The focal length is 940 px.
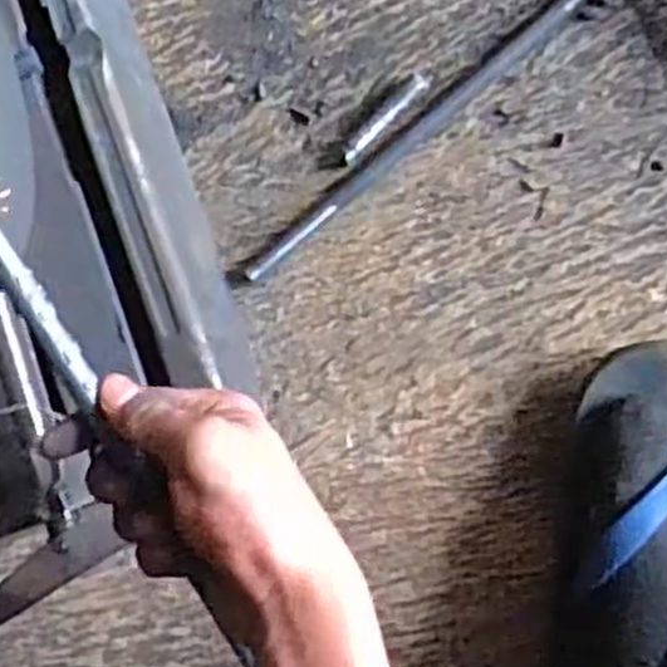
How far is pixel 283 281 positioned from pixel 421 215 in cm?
9.0

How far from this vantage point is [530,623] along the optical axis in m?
0.540

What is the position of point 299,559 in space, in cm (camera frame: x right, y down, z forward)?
(-1.2, 7.9, 33.1)

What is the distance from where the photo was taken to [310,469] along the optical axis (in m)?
0.555

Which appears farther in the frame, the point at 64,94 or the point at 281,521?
the point at 64,94

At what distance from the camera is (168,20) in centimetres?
57.0

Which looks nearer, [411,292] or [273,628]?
[273,628]

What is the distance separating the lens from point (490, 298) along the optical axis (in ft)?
1.772

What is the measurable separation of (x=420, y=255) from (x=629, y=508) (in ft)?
0.583

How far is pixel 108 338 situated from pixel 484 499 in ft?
0.746

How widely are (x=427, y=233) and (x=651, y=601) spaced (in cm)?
22.6

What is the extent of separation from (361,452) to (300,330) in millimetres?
79

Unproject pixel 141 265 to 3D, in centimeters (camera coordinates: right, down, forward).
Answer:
(-10.3, -3.6, 49.8)

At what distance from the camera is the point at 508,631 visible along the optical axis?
0.542m

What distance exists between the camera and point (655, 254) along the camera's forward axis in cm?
52.8

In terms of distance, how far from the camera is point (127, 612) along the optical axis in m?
0.569

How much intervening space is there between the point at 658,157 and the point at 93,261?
319 mm

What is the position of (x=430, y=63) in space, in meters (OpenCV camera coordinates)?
(0.057, -0.158, 0.545)

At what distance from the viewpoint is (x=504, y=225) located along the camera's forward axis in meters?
0.539

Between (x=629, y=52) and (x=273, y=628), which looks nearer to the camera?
(x=273, y=628)

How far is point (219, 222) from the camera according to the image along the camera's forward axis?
0.565 meters
